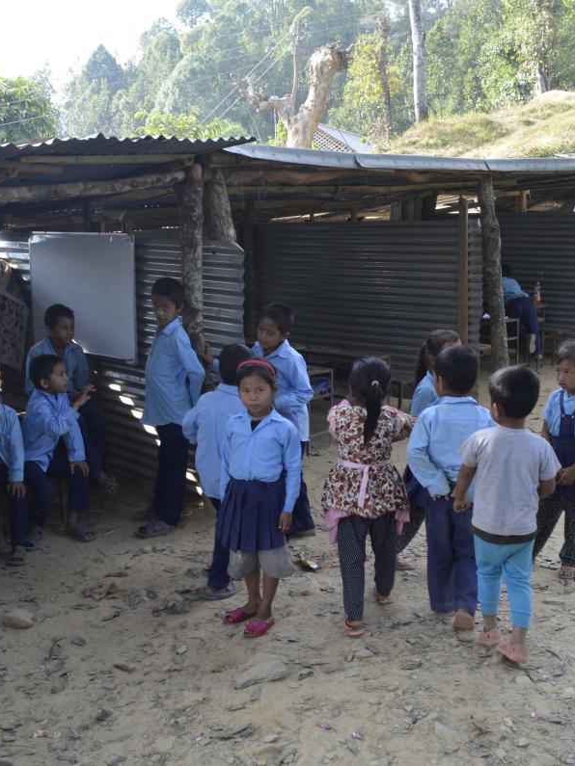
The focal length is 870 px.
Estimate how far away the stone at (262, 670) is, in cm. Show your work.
Endpoints: (235, 678), (289, 666)
True size: about 25.1 cm
Size in pixels = sqrt((289 - 235)^2 + (678 - 666)^2) = 55 px
Depth = focal length * true size / size in pixels = 870 * 25.1 / 55 = 397.0 cm
